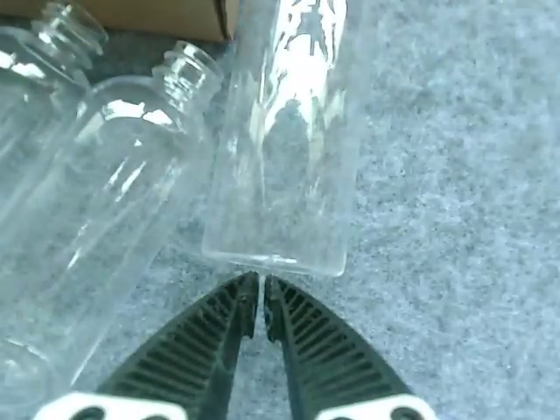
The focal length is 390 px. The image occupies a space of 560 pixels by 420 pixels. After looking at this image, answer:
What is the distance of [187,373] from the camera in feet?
0.277

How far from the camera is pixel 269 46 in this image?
147 millimetres

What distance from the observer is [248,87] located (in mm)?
144

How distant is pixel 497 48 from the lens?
0.489 ft

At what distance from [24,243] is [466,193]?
154 millimetres

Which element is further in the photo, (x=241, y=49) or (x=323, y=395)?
(x=241, y=49)

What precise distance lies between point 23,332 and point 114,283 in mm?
33

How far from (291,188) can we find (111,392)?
3.30 inches

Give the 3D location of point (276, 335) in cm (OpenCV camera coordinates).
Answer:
(-0.4, 3.5, 11.1)

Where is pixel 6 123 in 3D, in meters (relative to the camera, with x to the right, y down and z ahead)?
(-0.101, -0.031, 0.140)

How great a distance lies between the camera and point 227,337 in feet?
0.318

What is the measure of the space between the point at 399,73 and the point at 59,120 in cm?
12.4

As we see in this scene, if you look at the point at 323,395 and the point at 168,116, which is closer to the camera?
the point at 323,395

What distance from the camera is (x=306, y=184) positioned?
0.460 feet

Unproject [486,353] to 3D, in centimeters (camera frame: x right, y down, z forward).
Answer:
(6.6, 4.8, 13.4)

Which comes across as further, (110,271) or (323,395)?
(110,271)

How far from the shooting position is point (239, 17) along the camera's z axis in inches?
5.85

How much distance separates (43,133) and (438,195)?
142 millimetres

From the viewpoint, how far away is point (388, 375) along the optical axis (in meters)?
0.085

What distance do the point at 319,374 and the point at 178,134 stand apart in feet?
0.313

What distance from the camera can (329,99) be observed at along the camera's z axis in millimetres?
145
